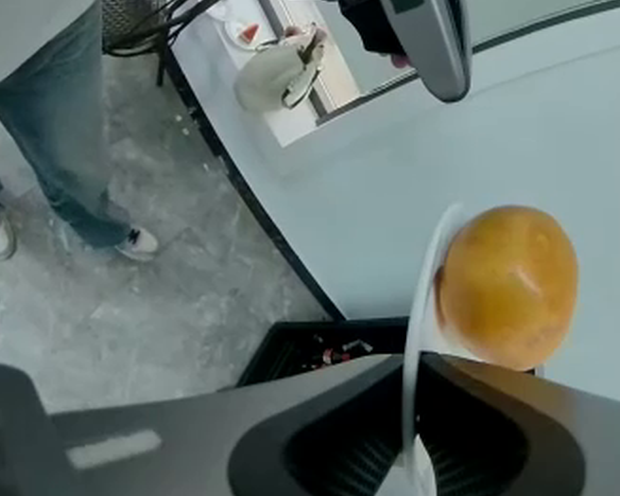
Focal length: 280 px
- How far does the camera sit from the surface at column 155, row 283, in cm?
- About 102 cm.
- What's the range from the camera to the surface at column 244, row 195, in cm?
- About 132 cm.
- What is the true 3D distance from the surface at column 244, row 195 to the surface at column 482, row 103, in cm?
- About 104 cm.
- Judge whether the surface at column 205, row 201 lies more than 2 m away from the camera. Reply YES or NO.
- NO.
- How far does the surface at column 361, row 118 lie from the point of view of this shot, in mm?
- About 799 mm.
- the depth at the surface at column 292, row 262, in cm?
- About 144 cm.
